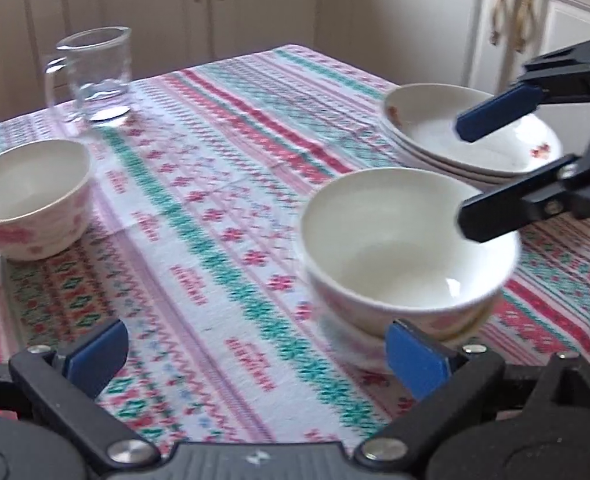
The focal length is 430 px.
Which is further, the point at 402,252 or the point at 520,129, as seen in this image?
the point at 520,129

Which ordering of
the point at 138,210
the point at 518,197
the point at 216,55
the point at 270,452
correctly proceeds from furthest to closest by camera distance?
the point at 216,55 > the point at 138,210 > the point at 518,197 > the point at 270,452

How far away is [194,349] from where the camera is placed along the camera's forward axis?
0.234m

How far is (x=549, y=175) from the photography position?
140mm

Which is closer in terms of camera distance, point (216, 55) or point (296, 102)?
point (296, 102)

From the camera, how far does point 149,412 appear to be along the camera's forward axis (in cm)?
20.1

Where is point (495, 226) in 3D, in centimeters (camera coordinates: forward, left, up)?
(15.7, -7.9, 0.5)

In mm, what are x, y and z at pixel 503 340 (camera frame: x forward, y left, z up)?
(243, -131, -63)

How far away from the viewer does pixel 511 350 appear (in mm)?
236

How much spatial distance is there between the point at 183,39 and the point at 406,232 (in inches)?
39.18

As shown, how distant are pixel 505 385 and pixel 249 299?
192 mm

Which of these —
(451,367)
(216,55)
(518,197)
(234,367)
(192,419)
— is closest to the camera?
(451,367)

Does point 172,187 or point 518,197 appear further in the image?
point 172,187

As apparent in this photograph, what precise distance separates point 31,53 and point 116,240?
2.603ft

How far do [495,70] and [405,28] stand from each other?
0.278 m

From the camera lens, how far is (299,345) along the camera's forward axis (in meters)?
0.241

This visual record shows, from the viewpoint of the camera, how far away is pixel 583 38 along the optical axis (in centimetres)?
66.4

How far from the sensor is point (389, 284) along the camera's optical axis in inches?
9.45

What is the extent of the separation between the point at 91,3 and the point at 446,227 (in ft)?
3.155

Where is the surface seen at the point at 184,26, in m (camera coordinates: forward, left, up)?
(1.000, 0.281, 0.555)

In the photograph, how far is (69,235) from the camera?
0.880ft

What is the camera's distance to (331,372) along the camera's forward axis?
0.228 metres

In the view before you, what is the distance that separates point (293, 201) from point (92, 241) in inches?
6.25
